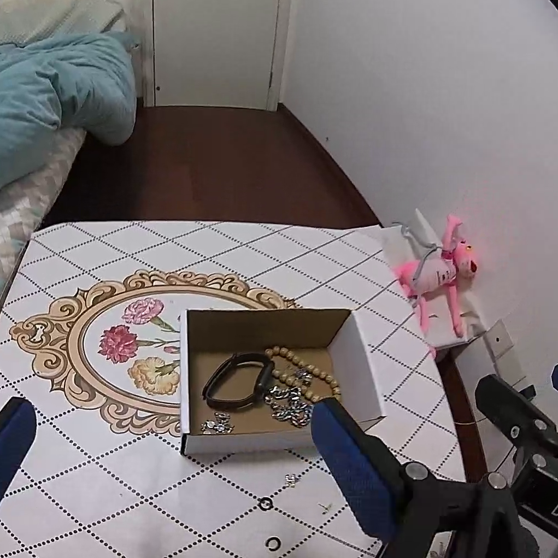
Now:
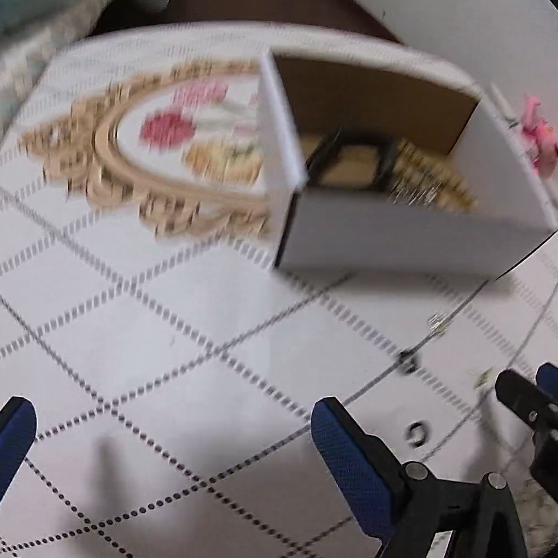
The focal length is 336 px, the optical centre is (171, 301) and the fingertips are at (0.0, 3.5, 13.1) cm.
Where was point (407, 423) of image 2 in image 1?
[265, 538]
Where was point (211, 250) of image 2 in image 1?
[145, 439]
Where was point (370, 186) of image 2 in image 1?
[248, 399]
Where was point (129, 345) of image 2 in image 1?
[96, 494]
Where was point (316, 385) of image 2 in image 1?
[207, 516]
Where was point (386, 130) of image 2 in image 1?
[275, 341]
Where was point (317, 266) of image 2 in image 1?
[207, 452]
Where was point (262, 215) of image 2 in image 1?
[175, 420]
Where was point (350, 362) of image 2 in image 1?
[229, 504]
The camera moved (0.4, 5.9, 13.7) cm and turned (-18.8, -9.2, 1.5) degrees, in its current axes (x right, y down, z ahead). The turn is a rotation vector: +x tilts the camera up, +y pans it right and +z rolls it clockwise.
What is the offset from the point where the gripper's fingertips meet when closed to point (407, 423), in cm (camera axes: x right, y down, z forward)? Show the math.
In image 1: (265, 538)
Lens distortion: too large to triangulate
Depth by eye ~ 13.9 cm
Right of the camera ~ 12.7 cm
Down from the camera ~ 6.6 cm
From the fingertips = (right, down, depth) - fingertips = (12.7, 6.6, 13.9) - (0.0, 3.5, 13.1) = (12.7, 3.1, 0.8) cm
Is that point where the fingertips would close? no
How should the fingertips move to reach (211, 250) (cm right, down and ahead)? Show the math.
In image 1: (145, 439)
Lens distortion: too large to triangulate
Depth by eye ~ 19.1 cm
Right of the camera = (x - centre x) * depth / focal length = (211 - 171) * 19.1 / 336 = 2.3 cm
Down from the camera = (y - centre y) * depth / focal length = (250 - 301) * 19.1 / 336 = -2.9 cm
From the fingertips = (right, down, depth) - fingertips = (2.3, -2.9, 19.1) - (0.0, 3.5, 13.1) = (2.3, -6.4, 6.0) cm
Is that point where the fingertips would close? no
